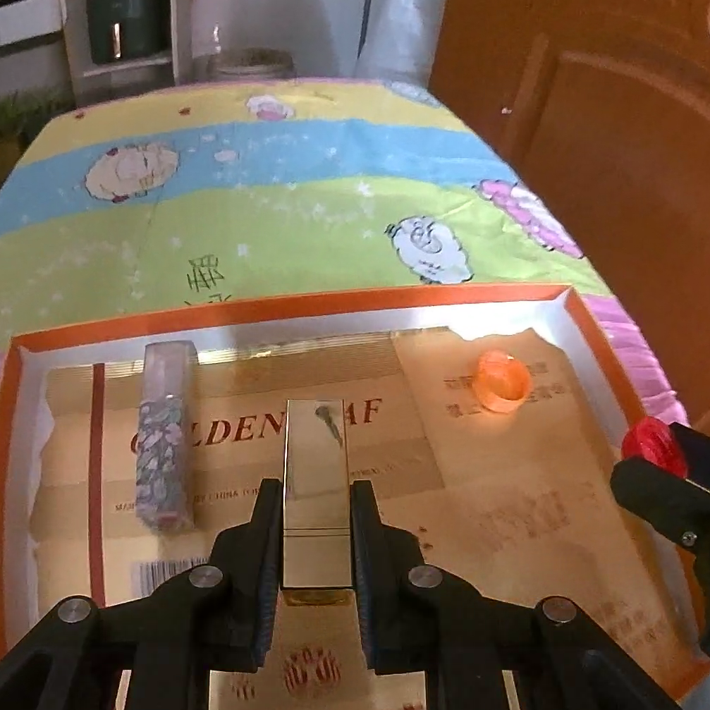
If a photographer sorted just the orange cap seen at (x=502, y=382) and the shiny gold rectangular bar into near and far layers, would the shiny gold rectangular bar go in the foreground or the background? the foreground
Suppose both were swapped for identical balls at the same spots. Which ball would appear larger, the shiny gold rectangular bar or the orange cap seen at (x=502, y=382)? the shiny gold rectangular bar
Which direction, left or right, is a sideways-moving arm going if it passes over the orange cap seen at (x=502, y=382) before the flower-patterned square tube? left
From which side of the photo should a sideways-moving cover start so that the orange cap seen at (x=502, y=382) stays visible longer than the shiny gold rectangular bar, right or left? left
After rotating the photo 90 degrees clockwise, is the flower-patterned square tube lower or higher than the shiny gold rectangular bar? higher
